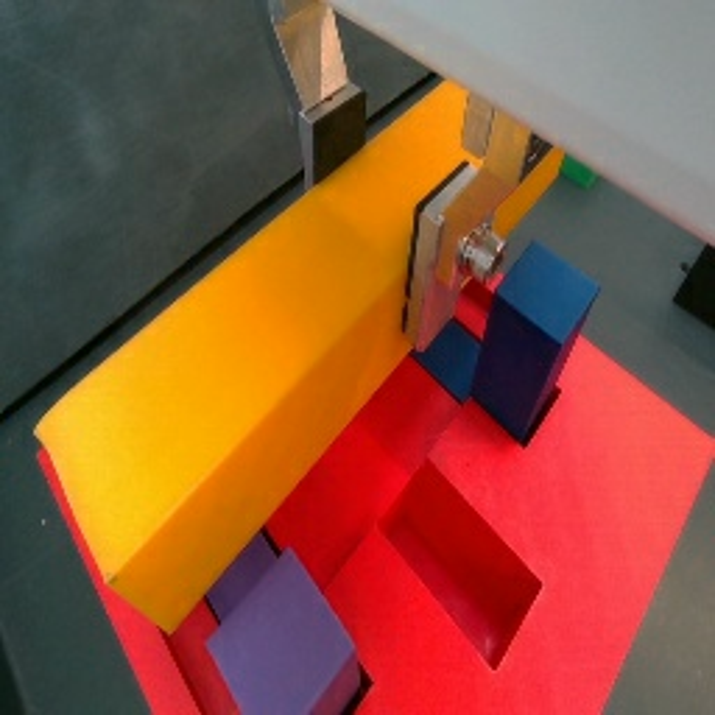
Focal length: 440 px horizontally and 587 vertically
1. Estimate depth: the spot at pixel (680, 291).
29.9 cm
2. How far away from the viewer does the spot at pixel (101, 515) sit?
8.9 cm
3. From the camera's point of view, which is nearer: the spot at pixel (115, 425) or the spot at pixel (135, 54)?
the spot at pixel (115, 425)
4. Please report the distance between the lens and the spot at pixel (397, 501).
21.2 cm
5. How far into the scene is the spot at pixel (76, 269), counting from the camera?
29.7 cm
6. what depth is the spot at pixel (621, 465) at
19.6 cm
